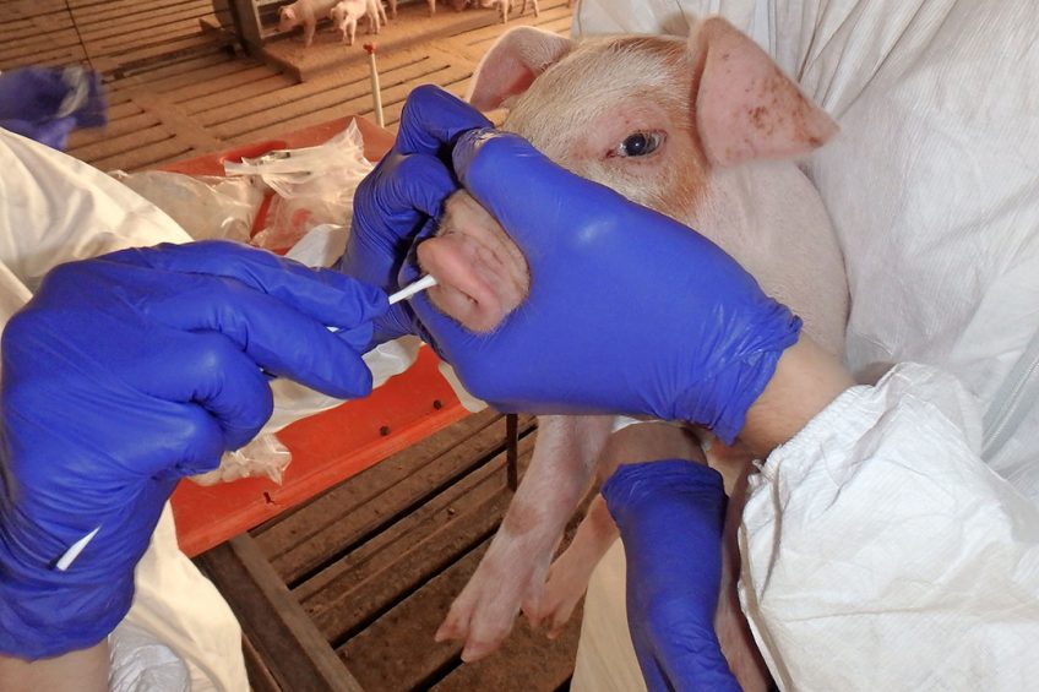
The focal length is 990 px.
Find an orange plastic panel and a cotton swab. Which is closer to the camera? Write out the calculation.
Orange plastic panel: pixel (326, 430), depth ~ 66.2 cm
Cotton swab: pixel (406, 293), depth ~ 38.6 cm
Depths: 38.6 < 66.2
Closer to the camera: cotton swab
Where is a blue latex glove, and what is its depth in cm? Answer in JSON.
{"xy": [608, 304], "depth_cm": 39.0}
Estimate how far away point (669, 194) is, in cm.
43.4
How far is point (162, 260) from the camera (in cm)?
37.8
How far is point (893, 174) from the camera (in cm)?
40.5
